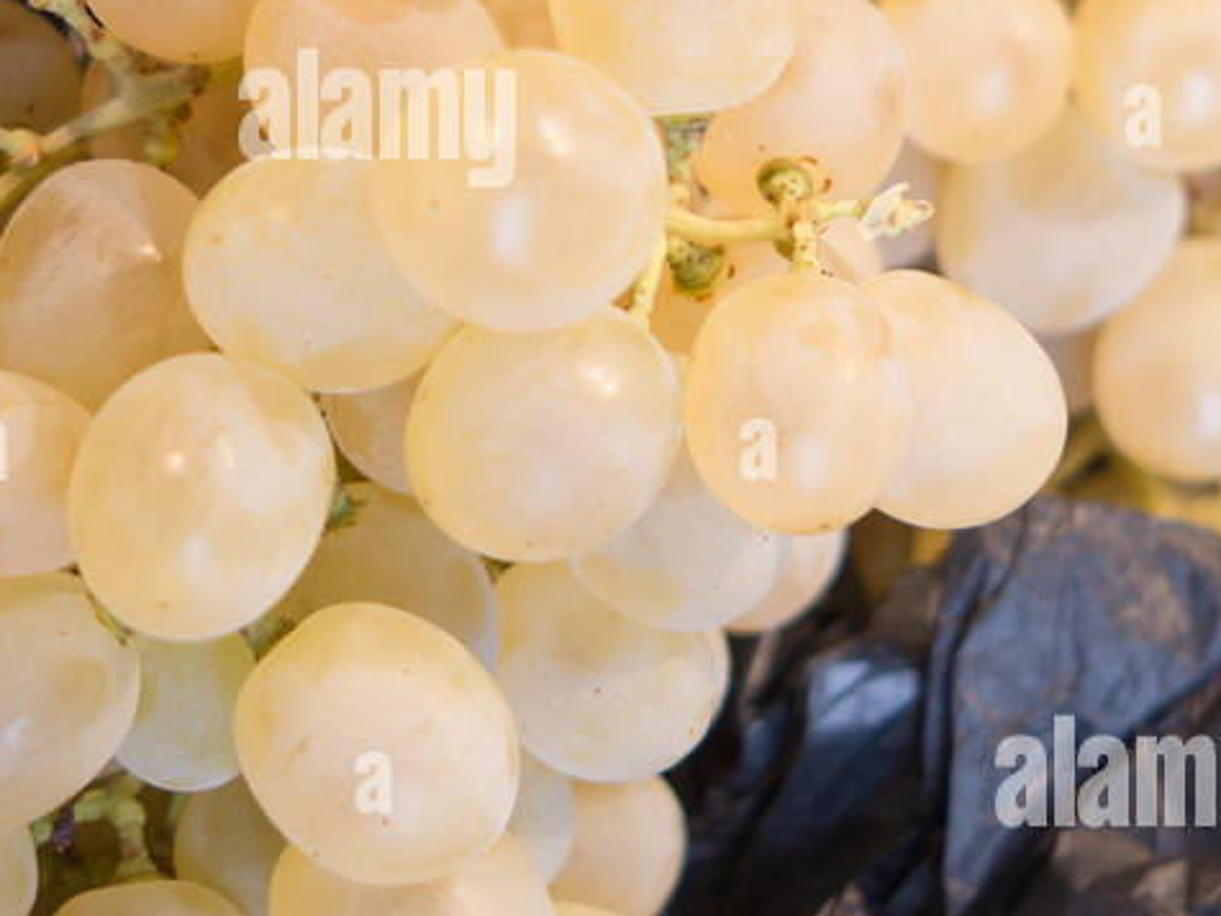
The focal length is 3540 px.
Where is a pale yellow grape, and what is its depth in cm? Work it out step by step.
Location: (378, 747)
Edge pixels: (278, 647), (486, 845)
Size in the image = √((486 - 278)² + (845 - 647)²) = 287 px
Physical size ≈ 1.9 cm
Distance = focal length · physical size / size in the image = 3540 · 1.9 / 287 = 23.4 cm
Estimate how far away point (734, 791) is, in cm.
30.2
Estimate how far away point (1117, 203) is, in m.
0.295
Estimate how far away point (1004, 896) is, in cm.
29.2
